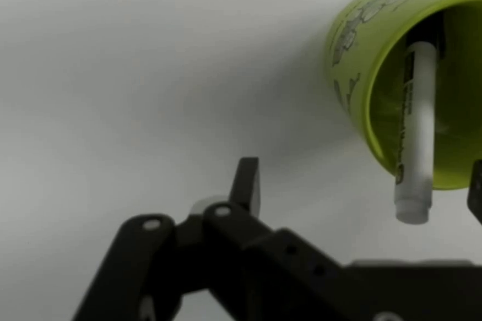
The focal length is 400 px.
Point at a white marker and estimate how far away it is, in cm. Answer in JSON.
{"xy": [415, 152], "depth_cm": 16.7}
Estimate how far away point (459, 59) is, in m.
0.226
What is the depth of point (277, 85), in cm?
25.3
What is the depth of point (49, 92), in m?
0.239
